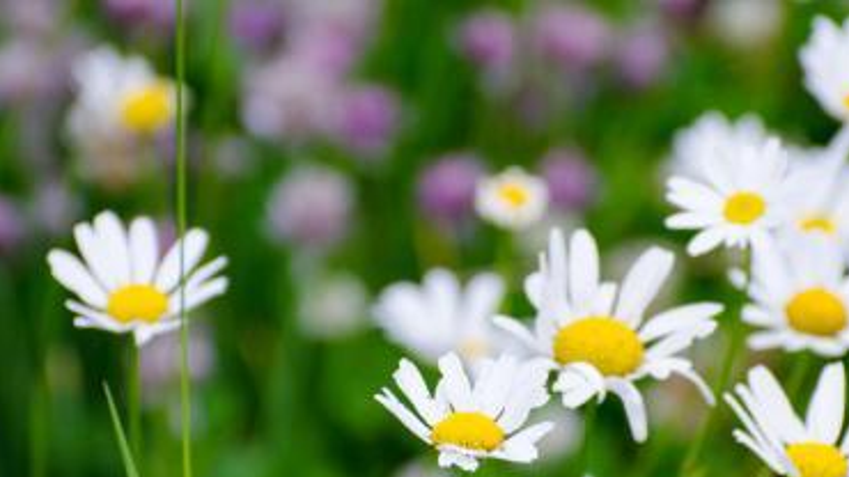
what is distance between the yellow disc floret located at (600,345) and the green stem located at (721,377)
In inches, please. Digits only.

0.9

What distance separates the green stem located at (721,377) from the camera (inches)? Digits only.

16.5

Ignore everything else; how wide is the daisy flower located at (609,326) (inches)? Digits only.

1.4

